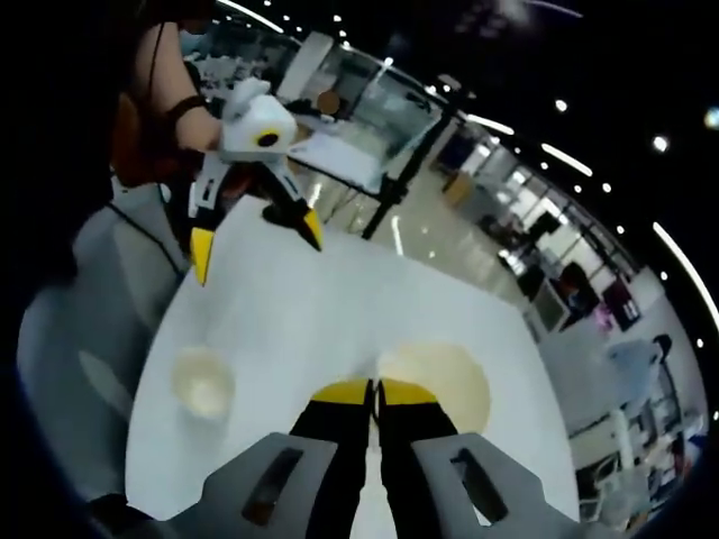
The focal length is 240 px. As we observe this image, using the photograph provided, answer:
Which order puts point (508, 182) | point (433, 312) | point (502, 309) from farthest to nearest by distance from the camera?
1. point (508, 182)
2. point (502, 309)
3. point (433, 312)

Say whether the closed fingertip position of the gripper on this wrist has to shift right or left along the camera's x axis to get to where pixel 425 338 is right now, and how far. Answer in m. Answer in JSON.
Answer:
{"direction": "right", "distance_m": 0.111}

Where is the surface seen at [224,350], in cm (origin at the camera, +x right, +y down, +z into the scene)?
(-21.5, 11.3, 28.5)

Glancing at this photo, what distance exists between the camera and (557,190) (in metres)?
3.948

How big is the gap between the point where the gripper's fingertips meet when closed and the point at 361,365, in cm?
29.1

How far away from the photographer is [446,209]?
183.00 inches

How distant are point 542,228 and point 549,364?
13.413 ft

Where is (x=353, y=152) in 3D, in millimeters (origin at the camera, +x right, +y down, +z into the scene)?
(-64, -407, 728)

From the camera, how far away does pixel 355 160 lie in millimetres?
675

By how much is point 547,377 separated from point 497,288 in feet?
9.582

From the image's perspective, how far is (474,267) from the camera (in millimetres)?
3409

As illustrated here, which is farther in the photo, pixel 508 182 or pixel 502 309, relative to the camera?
pixel 508 182

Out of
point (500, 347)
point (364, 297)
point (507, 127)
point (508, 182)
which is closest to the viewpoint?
point (364, 297)

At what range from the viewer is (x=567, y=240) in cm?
386.0

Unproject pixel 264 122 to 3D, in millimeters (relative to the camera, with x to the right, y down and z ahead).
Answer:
(-96, -134, 166)

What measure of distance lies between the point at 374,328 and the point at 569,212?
568.2 centimetres

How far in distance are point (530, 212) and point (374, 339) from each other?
552.8 centimetres

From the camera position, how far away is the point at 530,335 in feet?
2.905

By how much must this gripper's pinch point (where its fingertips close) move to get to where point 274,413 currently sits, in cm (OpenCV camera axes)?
(-14.5, 13.7, 13.7)

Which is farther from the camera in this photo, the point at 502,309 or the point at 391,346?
the point at 502,309

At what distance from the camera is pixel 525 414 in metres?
0.505

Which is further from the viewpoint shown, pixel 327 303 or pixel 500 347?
pixel 500 347

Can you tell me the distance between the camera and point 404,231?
298.6cm

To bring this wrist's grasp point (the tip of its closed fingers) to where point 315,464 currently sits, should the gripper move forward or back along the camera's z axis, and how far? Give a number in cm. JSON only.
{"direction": "back", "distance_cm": 8.0}

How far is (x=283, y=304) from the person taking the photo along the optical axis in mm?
399

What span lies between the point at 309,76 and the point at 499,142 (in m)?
4.693

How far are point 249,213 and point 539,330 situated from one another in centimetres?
207.3
